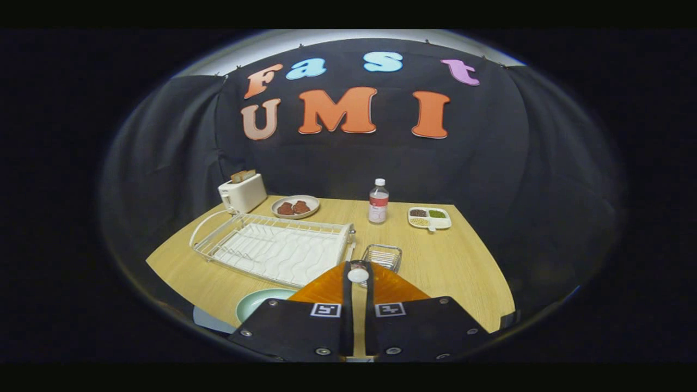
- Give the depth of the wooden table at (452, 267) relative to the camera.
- Roughly 38.9 cm.
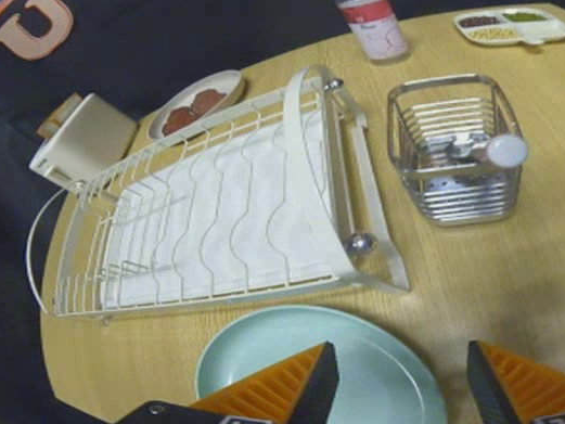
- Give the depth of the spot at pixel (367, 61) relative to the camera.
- Roughly 42.9 cm.
